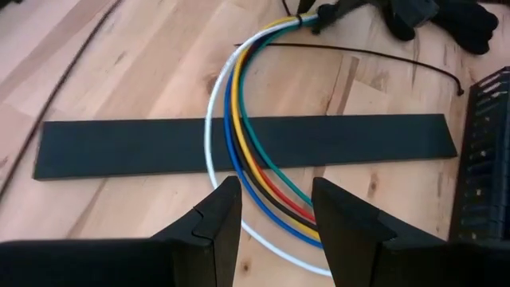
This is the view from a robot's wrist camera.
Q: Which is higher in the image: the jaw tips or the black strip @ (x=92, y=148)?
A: the black strip @ (x=92, y=148)
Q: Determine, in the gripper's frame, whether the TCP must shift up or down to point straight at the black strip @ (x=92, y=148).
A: down
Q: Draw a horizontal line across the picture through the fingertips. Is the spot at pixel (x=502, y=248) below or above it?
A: below
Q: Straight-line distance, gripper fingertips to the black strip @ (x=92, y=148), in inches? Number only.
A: 7.5
